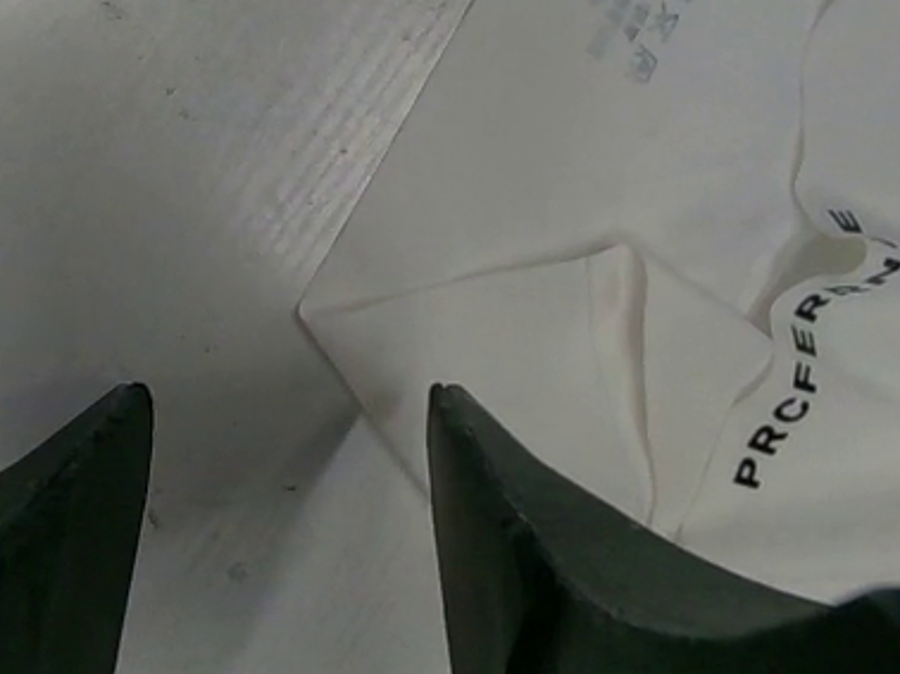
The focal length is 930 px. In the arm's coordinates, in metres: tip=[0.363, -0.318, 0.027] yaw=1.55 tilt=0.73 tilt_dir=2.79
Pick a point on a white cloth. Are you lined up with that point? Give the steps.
White cloth: at (753, 267)
Where the gripper would land if lowered vertically: (278, 379)
Gap right in the picture ~ 0.097 m
Gap up in the picture ~ 0.015 m
Picture right, in the arm's axes = (cos(yaw), sin(yaw)) = (cos(1.55), sin(1.55)) = (0.021, 1.000)
Picture up, in the arm's axes = (-sin(yaw), cos(yaw)) = (-1.000, 0.021)
Move = gap right * picture right + gap up * picture up = 0.097 * (0.021, 1.000) + 0.015 * (-1.000, 0.021) = (-0.013, 0.097) m
New position = tip + move = (0.363, -0.318) + (-0.013, 0.097) = (0.350, -0.221) m
Length of the move = sqrt((-0.013)**2 + 0.097**2) = 0.098 m
Lined up (within 0.02 m)? 0.098 >= 0.02, so no
